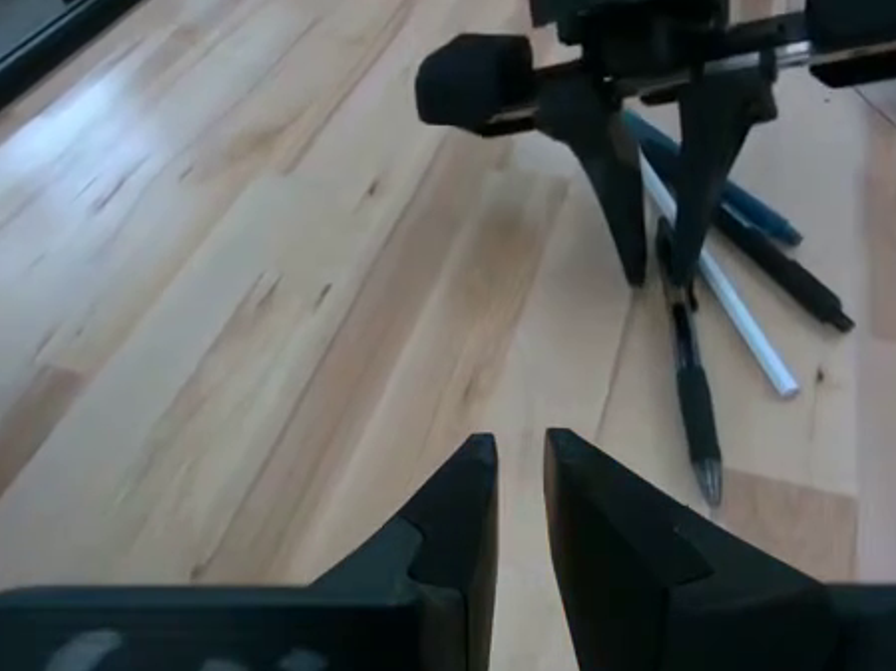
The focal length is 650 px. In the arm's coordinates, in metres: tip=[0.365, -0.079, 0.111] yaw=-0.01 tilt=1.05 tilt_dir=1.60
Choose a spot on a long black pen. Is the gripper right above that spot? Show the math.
Long black pen: at (691, 377)
Going straight down, the gripper lands at: (515, 655)
Error right in the image ≈ 0.074 m
Error up in the image ≈ 0.096 m
Image right, in the arm's axes = (cos(yaw), sin(yaw)) = (cos(-0.01), sin(-0.01)) = (1.000, -0.010)
Image up, in the arm's axes = (-sin(yaw), cos(yaw)) = (0.010, 1.000)
Move = error right * image right + error up * image up = 0.074 * (1.000, -0.010) + 0.096 * (0.010, 1.000) = (0.075, 0.095) m
Goal = tip + move = (0.365, -0.079) + (0.075, 0.095) = (0.440, 0.016) m
Distance to move = sqrt(0.075^2 + 0.095^2) = 0.121 m
Lined up (within 0.02 m)? 0.121 >= 0.02, so no
